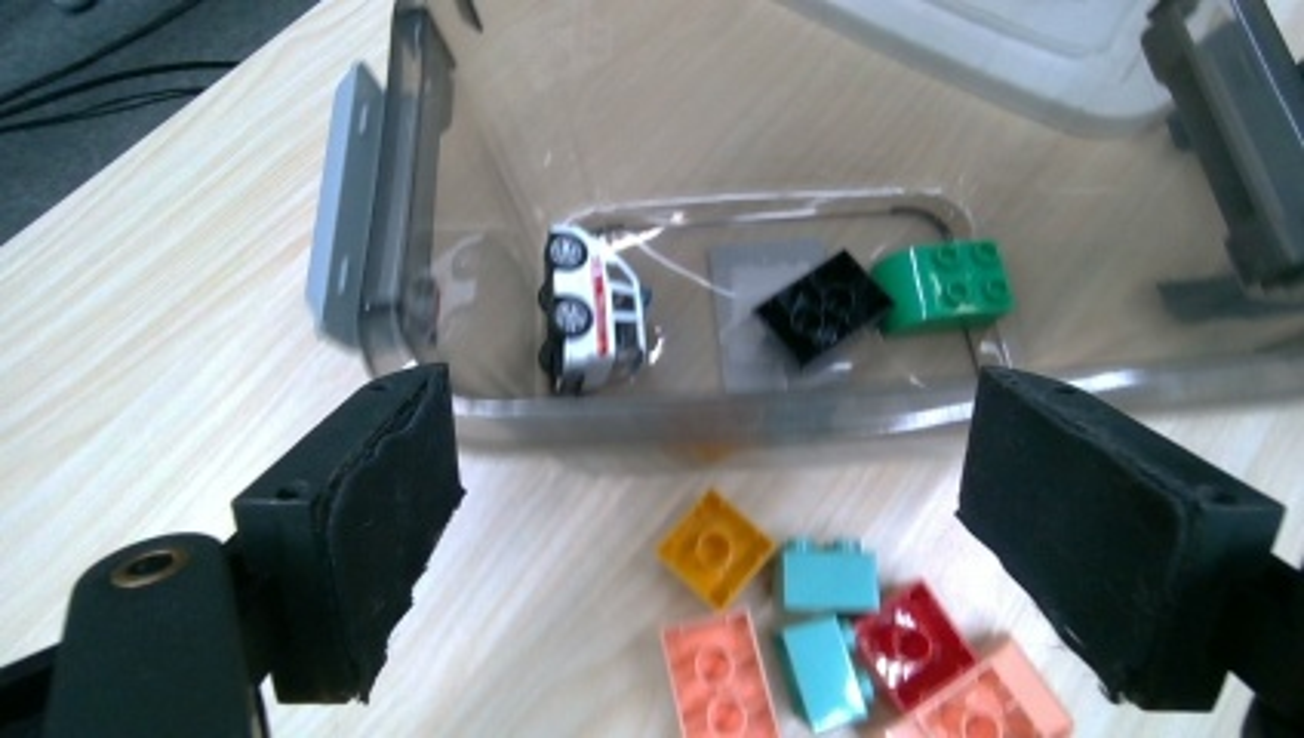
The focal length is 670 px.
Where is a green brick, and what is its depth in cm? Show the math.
Position in the image: (942, 281)
Edge pixels: (888, 292), (1008, 279)
Apparent size = √((1008 − 888)² + (292 − 279)²) = 121 px
Real size ≈ 4.7 cm
Distance from the camera = focal length × real size / apparent size = 670 × 4.7 / 121 = 26.0 cm
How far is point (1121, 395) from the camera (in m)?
0.143
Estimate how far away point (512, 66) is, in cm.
34.8
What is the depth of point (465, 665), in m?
0.247
